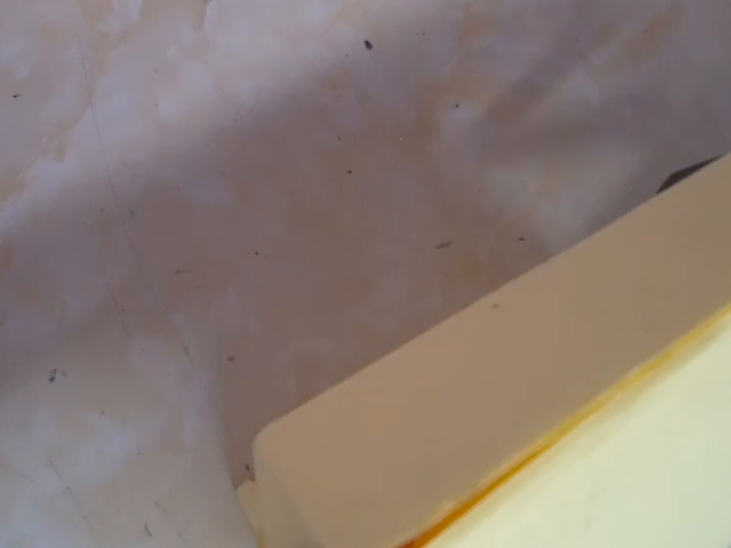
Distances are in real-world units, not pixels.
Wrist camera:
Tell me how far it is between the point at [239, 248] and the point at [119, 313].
47 millimeters

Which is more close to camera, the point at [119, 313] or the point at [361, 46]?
the point at [119, 313]

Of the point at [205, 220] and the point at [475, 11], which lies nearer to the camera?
the point at [205, 220]

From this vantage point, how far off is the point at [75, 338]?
197 millimeters

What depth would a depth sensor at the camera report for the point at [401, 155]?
247 millimeters

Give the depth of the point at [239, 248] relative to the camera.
220 millimeters

